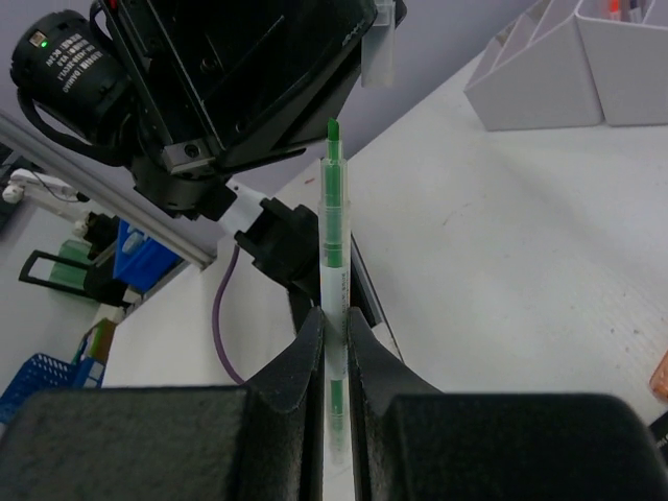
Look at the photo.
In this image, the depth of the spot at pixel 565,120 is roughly 0.45 m.
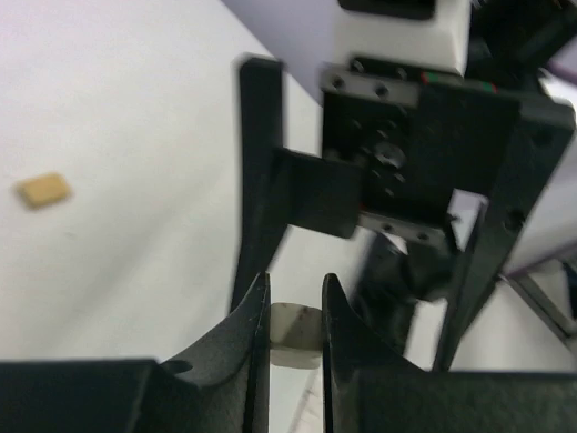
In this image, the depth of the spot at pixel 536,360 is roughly 0.81 m.
